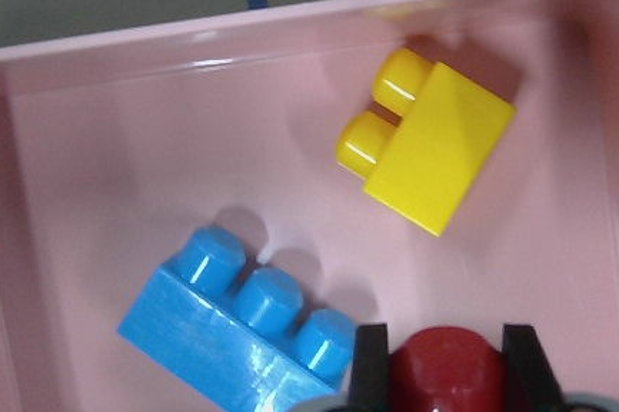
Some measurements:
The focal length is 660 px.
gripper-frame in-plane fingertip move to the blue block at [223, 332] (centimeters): 8.6 to the left / 4.5 down
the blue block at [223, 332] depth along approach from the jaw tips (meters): 0.122
